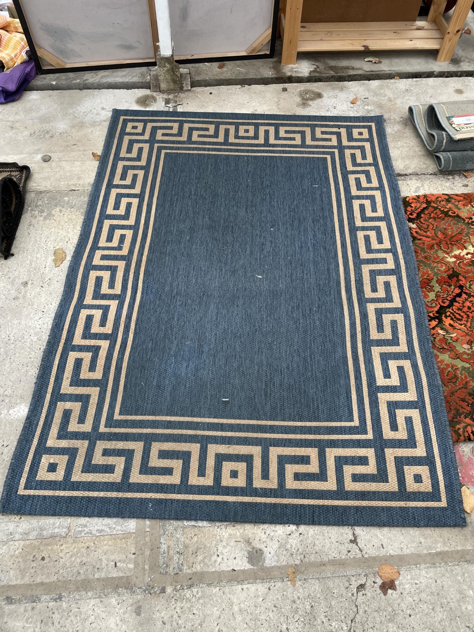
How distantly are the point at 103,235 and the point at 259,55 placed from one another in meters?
1.71

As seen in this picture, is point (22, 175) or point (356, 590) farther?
point (22, 175)

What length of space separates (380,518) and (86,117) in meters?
2.63

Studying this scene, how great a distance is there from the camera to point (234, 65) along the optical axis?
2.99m

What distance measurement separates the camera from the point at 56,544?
62.7 inches

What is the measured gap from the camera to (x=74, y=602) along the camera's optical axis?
1.51 meters

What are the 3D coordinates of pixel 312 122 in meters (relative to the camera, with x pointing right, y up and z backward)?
(0.44, 1.14, -2.71)

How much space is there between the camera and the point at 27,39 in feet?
9.02

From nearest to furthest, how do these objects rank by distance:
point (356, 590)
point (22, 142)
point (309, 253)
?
1. point (356, 590)
2. point (309, 253)
3. point (22, 142)

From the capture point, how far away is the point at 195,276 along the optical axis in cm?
214

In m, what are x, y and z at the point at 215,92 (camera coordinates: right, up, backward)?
(-0.14, 1.39, -2.87)

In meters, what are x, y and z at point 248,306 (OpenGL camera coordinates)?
(0.05, 0.04, -2.05)

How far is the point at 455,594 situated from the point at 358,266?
1.33m

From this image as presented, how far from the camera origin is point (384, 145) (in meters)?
2.60

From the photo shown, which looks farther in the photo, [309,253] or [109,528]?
[309,253]

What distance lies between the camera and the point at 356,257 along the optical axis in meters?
2.20

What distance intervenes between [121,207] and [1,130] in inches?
39.1

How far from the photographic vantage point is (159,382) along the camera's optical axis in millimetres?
1863

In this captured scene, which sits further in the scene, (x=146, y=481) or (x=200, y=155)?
(x=200, y=155)

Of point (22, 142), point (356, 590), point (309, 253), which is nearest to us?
point (356, 590)

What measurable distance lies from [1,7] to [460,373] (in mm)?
3578

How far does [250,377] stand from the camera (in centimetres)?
187

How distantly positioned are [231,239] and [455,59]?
213cm
